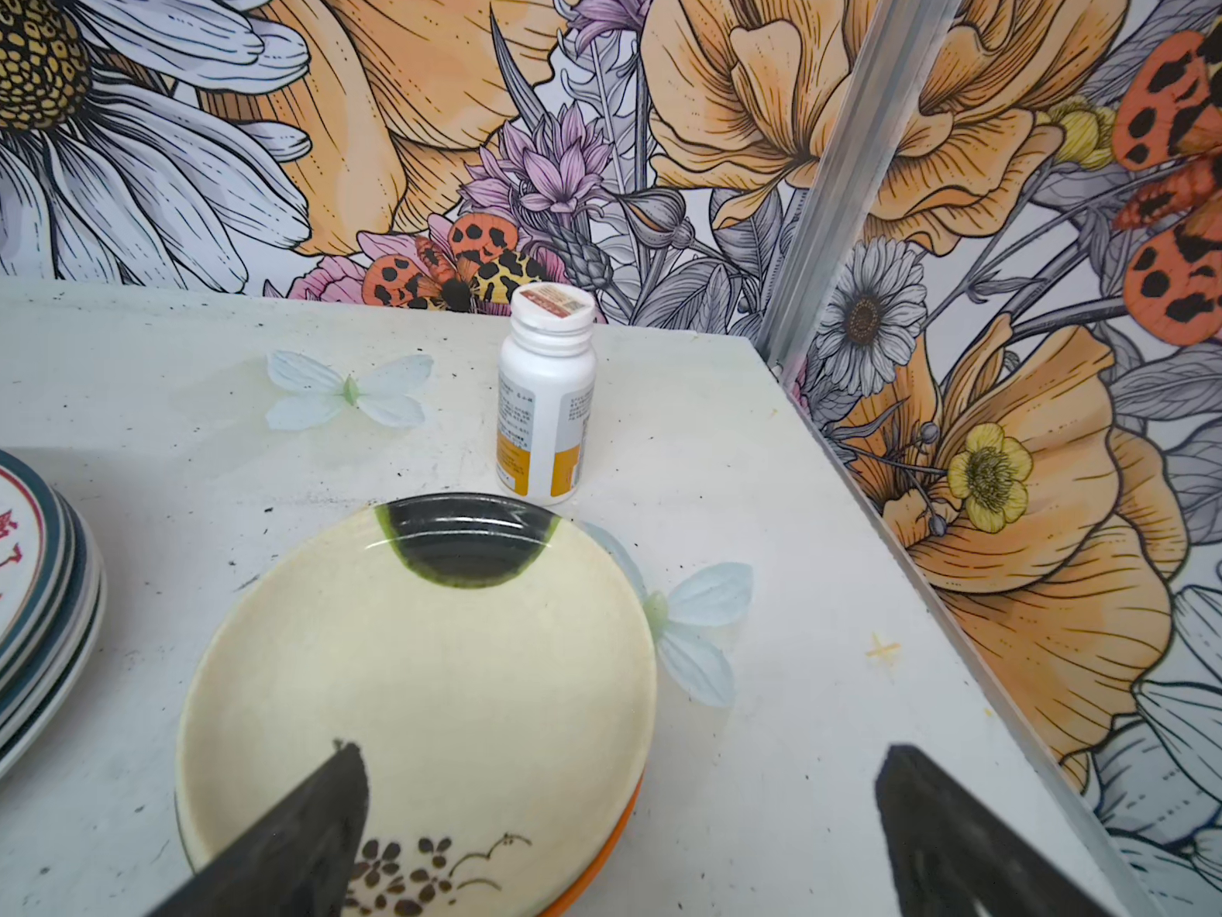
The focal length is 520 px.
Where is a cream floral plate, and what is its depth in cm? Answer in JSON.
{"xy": [445, 637], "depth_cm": 20.5}
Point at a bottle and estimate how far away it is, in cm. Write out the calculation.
Position in the image: (549, 363)
Opposite edges: (499, 387), (590, 399)
Apparent size = √((590 − 499)² + (399 − 387)²) = 92 px
Physical size ≈ 4.5 cm
Depth = focal length × physical size ÷ apparent size = 520 × 4.5 ÷ 92 = 25.4 cm
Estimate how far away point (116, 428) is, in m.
0.283
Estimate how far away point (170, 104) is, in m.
0.328
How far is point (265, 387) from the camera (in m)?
0.327
